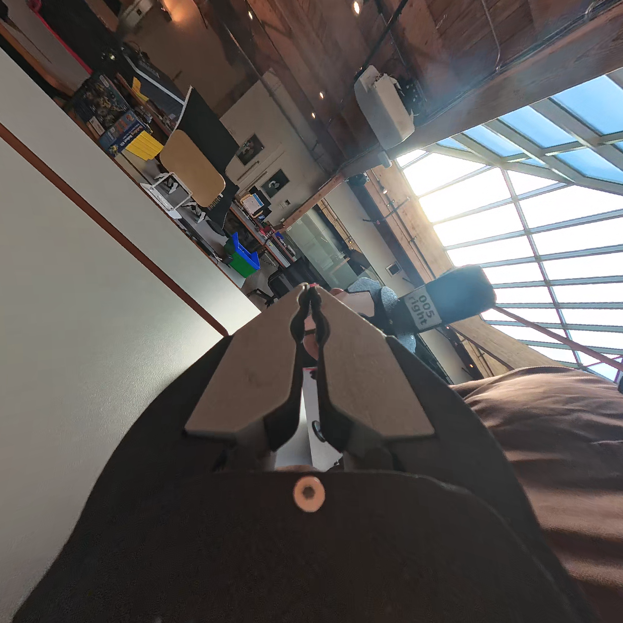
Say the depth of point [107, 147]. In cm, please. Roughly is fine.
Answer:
It's roughly 126 cm from the lens.
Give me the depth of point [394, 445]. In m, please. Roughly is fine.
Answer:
The camera is 0.06 m from point [394, 445].
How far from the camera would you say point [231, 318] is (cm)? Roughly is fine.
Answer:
Around 37 cm.
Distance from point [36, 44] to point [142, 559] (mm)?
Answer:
About 2220 mm apart.
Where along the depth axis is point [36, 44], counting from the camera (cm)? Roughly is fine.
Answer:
About 126 cm from the camera.
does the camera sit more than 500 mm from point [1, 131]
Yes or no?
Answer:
No.
